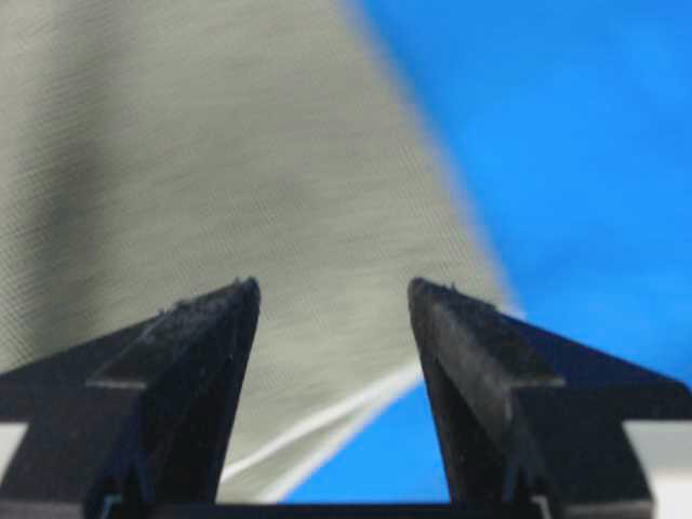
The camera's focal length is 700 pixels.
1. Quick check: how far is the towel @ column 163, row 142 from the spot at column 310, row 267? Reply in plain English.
It's about 6.7 cm.
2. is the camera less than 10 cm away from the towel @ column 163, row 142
no
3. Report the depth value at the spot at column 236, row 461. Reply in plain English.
Somewhere near 25.1 cm.
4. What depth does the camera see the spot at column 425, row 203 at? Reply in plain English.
Its depth is about 25.6 cm.
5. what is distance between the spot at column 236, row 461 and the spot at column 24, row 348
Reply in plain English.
Just about 8.3 cm.
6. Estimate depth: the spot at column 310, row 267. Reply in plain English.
I'd say 25.1 cm.
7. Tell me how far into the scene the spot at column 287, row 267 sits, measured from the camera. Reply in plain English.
The spot at column 287, row 267 sits about 25.0 cm away.
